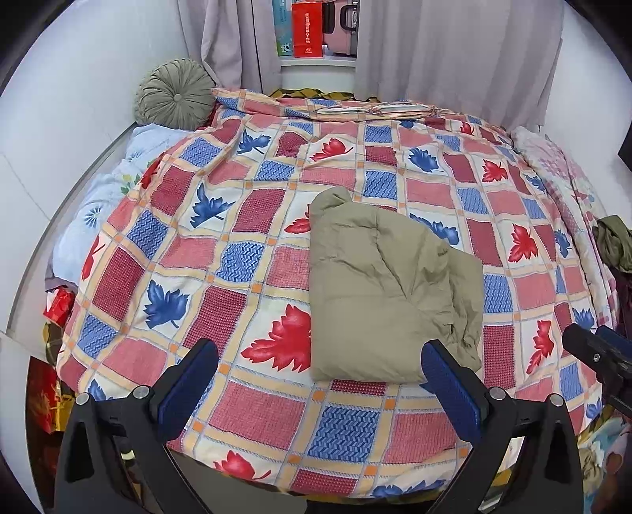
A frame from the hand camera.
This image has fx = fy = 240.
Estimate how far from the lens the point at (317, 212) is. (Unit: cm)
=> I'd estimate 46.4 centimeters.
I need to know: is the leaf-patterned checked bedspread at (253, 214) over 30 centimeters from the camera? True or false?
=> true
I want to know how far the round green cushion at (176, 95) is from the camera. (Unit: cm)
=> I'd estimate 64.9 centimeters.
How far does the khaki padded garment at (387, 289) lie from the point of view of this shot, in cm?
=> Approximately 35.7 centimeters.
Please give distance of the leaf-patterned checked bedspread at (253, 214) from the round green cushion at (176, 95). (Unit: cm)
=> Approximately 68.7 centimeters.
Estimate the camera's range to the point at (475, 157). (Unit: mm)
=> Roughly 672 millimeters.
